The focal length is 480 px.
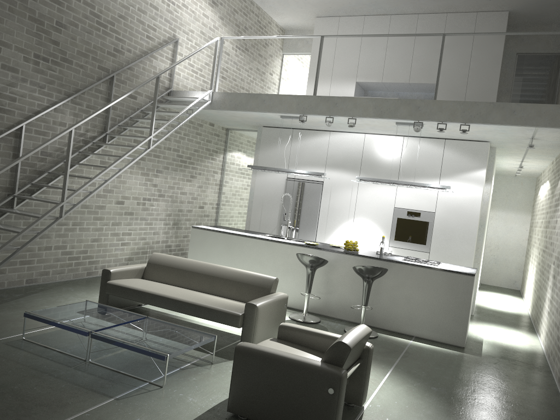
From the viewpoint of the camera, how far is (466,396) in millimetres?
4597

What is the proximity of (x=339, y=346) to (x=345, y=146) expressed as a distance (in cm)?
603

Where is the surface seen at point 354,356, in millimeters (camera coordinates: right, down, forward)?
(562, 1113, 3677)

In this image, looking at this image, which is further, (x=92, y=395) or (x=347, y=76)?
(x=347, y=76)

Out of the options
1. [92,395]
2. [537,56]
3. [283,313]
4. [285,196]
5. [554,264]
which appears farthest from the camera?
[537,56]

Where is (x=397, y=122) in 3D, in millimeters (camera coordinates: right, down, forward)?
(1788, -1324, 7359)

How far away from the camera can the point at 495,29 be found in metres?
9.96

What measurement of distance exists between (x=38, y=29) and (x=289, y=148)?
4.72 metres

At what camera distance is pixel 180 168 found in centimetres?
938

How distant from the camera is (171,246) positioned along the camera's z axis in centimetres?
945

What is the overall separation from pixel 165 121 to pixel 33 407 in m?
5.16

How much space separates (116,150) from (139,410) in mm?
5184

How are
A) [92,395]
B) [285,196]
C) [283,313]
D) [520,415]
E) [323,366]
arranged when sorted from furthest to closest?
[285,196], [283,313], [520,415], [92,395], [323,366]

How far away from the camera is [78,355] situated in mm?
4370

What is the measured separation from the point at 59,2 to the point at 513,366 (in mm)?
7406

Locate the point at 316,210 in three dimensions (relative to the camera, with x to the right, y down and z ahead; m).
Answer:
(0.68, 0.01, 9.13)

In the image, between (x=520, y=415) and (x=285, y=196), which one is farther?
(x=285, y=196)

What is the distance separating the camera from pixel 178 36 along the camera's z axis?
8802mm

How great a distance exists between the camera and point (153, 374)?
415 centimetres

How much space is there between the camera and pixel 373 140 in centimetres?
877

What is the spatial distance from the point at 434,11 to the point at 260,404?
31.4 ft

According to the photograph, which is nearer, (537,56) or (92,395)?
(92,395)

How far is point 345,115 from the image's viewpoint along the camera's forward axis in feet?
24.4
